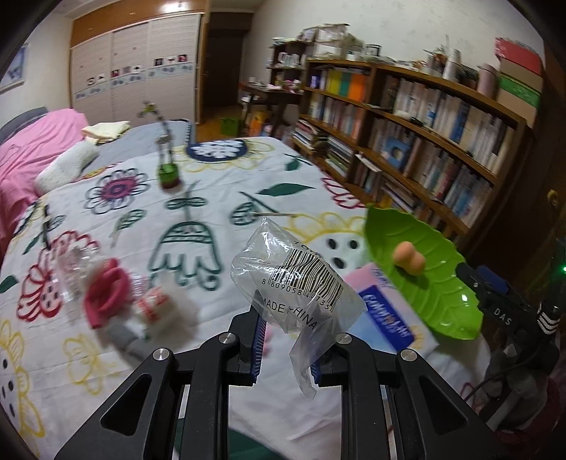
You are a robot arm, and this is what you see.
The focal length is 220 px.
pixel (428, 194) observed depth (cm) ... 78.3
pixel (263, 97) observed depth (cm) ... 159.1
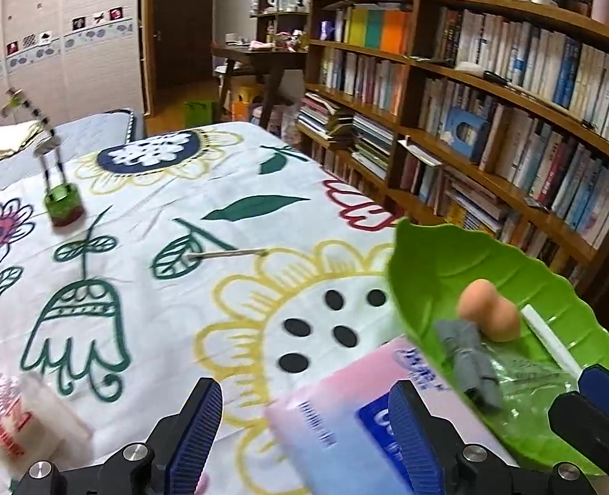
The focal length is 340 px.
pixel (142, 403) observed depth (cm) ... 17.6
pixel (341, 5) observed depth (cm) ... 134.1
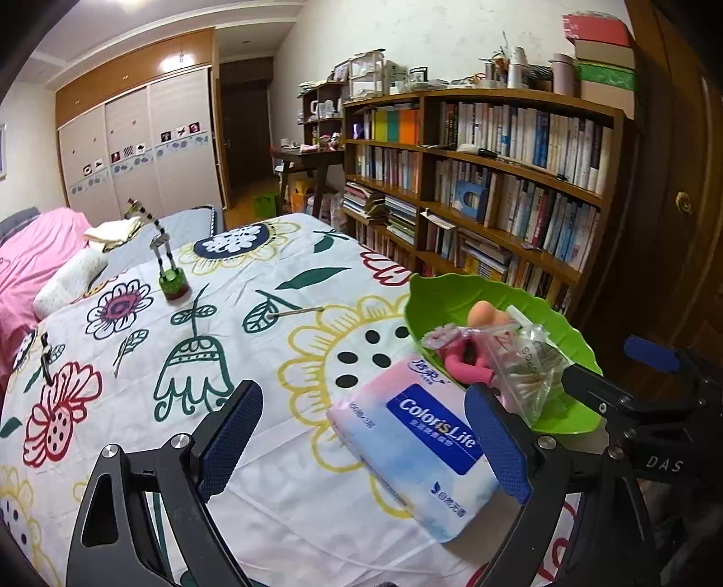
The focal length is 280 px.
pixel (287, 139) observed depth (cm) ... 330.4
pixel (290, 390) observed depth (cm) ... 24.4
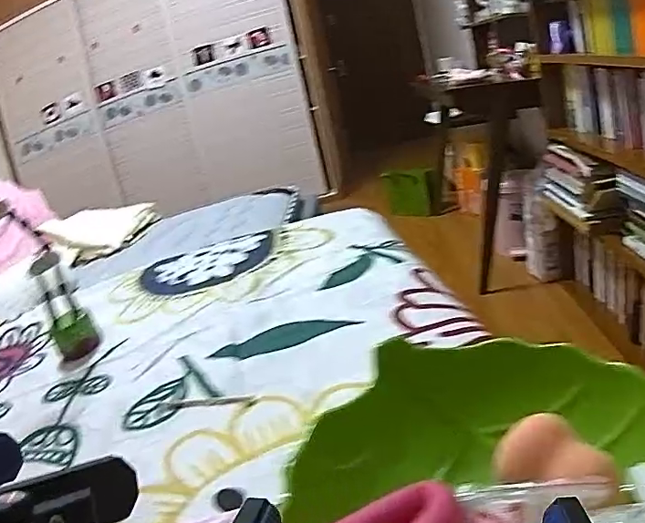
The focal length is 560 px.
pixel (114, 149) observed depth (cm) ... 374.4
pixel (269, 173) observed depth (cm) ... 377.9
